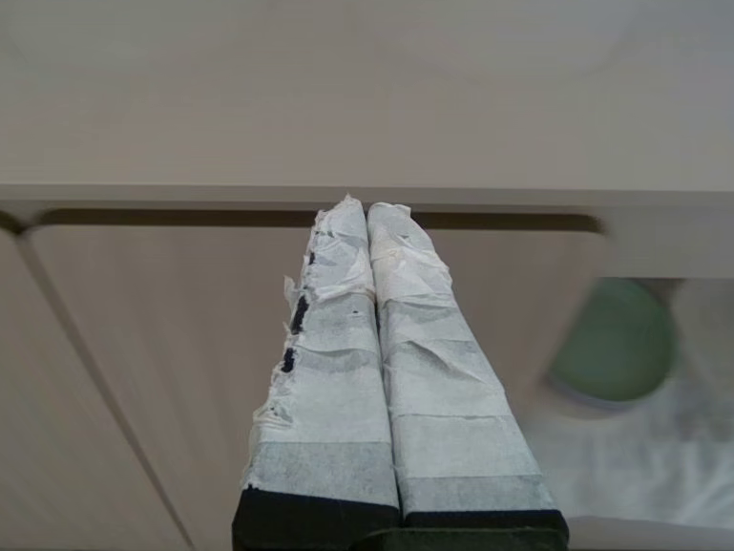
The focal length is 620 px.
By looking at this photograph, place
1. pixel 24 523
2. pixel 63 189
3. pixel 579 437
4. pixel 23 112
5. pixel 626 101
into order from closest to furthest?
pixel 63 189
pixel 23 112
pixel 626 101
pixel 579 437
pixel 24 523

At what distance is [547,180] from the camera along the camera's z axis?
0.41 metres

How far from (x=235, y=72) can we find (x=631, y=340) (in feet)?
2.12

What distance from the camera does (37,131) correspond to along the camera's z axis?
40.8 centimetres

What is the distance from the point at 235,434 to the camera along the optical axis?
2.171ft

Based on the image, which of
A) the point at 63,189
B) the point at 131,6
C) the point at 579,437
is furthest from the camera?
the point at 579,437

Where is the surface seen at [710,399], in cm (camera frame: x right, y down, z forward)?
(42.8, 15.5, 82.0)

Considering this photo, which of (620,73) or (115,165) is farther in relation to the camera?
(620,73)

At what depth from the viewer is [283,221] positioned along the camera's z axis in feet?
1.35

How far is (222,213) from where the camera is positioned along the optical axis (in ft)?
1.34

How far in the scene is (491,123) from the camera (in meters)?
0.44

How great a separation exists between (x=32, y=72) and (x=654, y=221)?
0.46 metres

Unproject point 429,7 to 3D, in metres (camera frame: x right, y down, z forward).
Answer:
(0.052, -0.229, 0.532)

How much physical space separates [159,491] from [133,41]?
1.883 ft

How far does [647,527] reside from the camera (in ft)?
3.05

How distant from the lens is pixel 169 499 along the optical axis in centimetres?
81.9

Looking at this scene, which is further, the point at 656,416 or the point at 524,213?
the point at 656,416

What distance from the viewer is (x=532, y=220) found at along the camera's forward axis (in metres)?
0.42

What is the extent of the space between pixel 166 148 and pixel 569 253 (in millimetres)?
283

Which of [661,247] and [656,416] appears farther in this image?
[656,416]

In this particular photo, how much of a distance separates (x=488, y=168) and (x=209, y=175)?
7.07 inches

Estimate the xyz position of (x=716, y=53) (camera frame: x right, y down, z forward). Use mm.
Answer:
(274, -175, 511)

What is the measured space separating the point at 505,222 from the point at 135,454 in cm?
51.5
